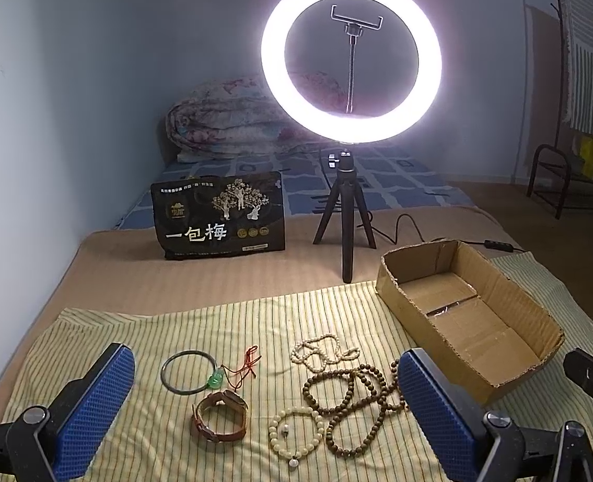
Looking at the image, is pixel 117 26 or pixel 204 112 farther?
pixel 204 112

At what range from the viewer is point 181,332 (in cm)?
41.6

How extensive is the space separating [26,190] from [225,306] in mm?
424

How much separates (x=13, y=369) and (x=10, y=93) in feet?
1.53

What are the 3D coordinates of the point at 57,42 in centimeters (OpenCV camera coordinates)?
(-49.8, -44.8, 45.5)

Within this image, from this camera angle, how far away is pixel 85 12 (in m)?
0.53

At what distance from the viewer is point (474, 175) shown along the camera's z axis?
192.7 cm

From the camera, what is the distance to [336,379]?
34.9 cm

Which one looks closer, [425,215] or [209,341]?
[209,341]

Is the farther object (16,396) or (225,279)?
(225,279)

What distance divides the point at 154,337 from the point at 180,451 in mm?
183

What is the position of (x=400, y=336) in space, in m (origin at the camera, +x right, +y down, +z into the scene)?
(0.142, 0.126, 0.403)

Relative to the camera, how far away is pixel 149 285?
20.03 inches

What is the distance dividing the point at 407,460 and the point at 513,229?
1.54 meters

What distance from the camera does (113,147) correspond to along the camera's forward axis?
77.4 cm

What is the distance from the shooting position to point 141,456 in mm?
252

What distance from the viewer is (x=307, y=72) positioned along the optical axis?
1146 millimetres

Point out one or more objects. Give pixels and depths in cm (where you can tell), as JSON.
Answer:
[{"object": "cream bead strand", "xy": [322, 349]}, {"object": "brown leather watch", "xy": [220, 416], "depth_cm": 30.6}, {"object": "pale bead bracelet", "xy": [297, 429]}, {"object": "dark bangle", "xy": [186, 372]}]
